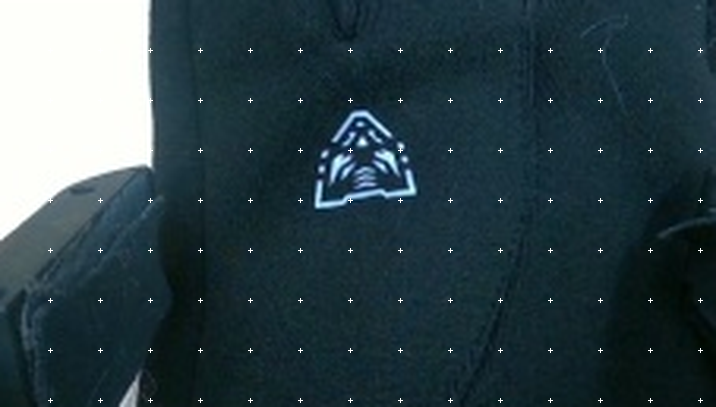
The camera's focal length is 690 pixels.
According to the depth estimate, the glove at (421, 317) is 9.3 centimeters from the camera.
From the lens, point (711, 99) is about 10.9 centimeters away.
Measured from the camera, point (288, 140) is 10.2 centimeters away.
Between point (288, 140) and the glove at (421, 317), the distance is 3.2 centimeters.
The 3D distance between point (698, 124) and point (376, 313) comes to 5.9 centimeters.
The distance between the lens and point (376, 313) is 9.3 centimeters.
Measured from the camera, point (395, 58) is 10.6 centimeters away.
